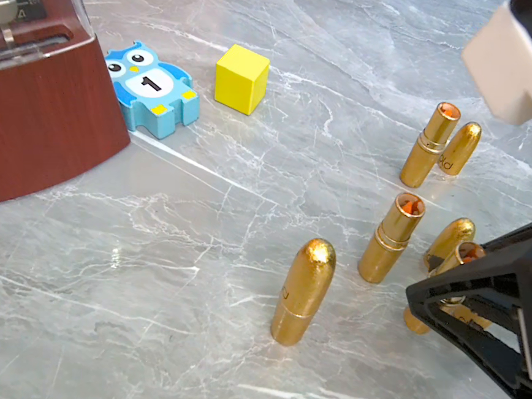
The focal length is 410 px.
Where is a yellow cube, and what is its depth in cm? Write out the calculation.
Position in the image: (241, 69)
Opposite edges: (216, 68), (265, 90)
Size in the image = √((265 − 216)² + (90 − 68)²) = 54 px
True size ≈ 3.7 cm
Distance = focal length × true size ÷ size in the image = 410 × 3.7 ÷ 54 = 28.1 cm
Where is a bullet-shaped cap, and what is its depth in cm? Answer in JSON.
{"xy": [466, 140], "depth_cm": 30.6}
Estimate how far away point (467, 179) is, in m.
0.330
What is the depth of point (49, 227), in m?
0.224
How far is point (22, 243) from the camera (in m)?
0.216
